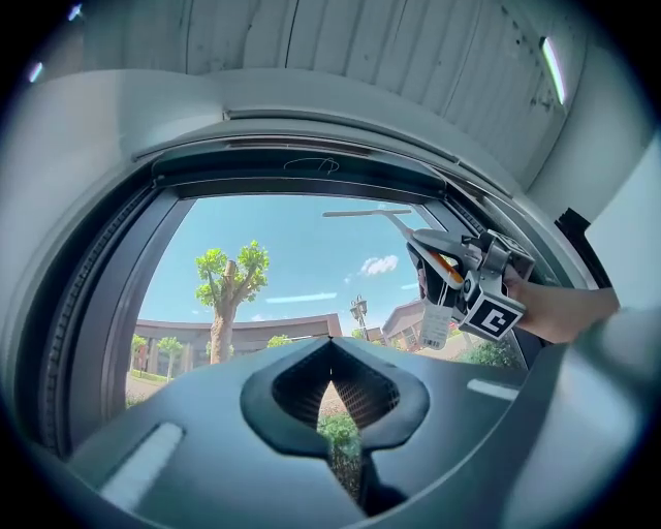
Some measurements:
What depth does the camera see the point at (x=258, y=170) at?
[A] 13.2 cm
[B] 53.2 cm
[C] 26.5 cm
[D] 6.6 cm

C

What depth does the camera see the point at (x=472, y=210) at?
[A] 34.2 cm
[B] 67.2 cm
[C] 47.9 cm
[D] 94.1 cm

A

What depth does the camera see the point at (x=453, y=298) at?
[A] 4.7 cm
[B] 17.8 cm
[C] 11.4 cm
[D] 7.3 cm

B

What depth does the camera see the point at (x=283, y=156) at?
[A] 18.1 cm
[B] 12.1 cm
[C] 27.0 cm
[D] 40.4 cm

C

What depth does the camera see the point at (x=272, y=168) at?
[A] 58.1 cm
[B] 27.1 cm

B

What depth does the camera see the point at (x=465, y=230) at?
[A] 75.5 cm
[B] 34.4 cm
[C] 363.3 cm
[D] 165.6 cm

B

